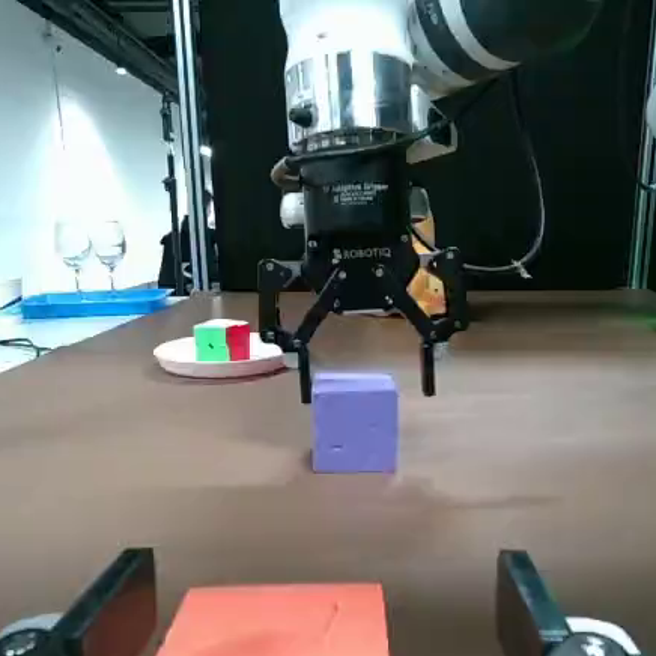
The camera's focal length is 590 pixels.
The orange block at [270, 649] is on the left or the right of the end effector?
Pretty sure it's left.
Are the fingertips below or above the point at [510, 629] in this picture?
The fingertips appear above the point at [510, 629] in the picture.
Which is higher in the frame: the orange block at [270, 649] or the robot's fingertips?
In the frame, the robot's fingertips appear higher than the orange block at [270, 649].
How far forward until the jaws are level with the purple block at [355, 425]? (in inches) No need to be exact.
About 10 in along the axis.
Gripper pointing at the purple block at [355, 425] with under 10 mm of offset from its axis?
no
